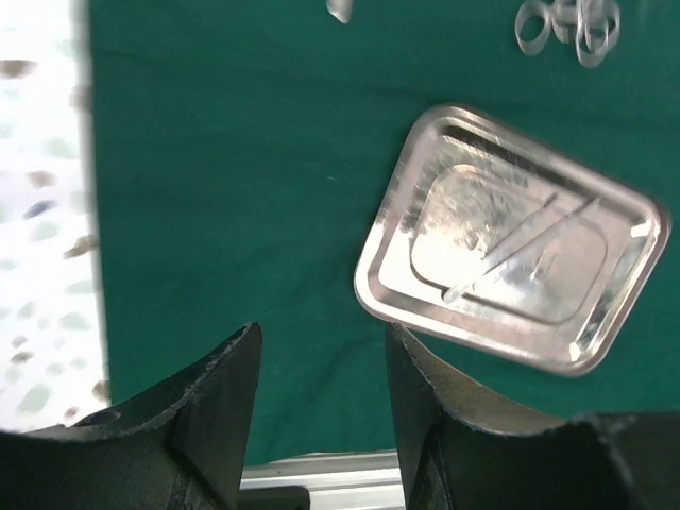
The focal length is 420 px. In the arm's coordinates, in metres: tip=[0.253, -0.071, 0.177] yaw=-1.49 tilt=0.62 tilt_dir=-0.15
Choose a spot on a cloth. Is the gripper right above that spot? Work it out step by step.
Cloth: at (253, 121)
Where the gripper would land: (297, 241)
Error right in the image ≈ -0.028 m
Error up in the image ≈ 0.081 m
Image right, in the arm's axes = (cos(yaw), sin(yaw)) = (cos(-1.49), sin(-1.49)) = (0.081, -0.997)
Image up, in the arm's axes = (-sin(yaw), cos(yaw)) = (0.997, 0.081)
Move = error right · image right + error up · image up = -0.028 · (0.081, -0.997) + 0.081 · (0.997, 0.081) = (0.078, 0.034) m
Target = tip + move = (0.253, -0.071) + (0.078, 0.034) = (0.331, -0.037) m
Length of the move = √(0.078² + 0.034²) = 0.085 m
Lined up (within 0.02 m)? 0.085 ≥ 0.02, so no
